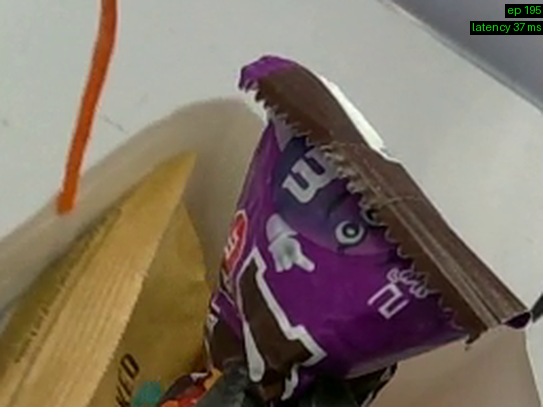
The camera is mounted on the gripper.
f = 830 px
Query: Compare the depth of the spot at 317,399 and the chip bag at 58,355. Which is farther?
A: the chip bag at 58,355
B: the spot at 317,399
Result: A
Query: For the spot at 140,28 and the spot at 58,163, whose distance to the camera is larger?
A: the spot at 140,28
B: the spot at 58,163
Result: A
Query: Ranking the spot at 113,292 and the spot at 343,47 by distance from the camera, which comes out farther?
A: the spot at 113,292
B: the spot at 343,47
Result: B
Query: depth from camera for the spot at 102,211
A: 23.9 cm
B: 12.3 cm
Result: A
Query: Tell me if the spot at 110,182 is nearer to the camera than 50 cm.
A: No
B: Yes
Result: B
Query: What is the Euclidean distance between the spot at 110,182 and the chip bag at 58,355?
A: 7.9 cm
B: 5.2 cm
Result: B
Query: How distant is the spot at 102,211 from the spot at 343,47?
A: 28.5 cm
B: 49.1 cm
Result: B
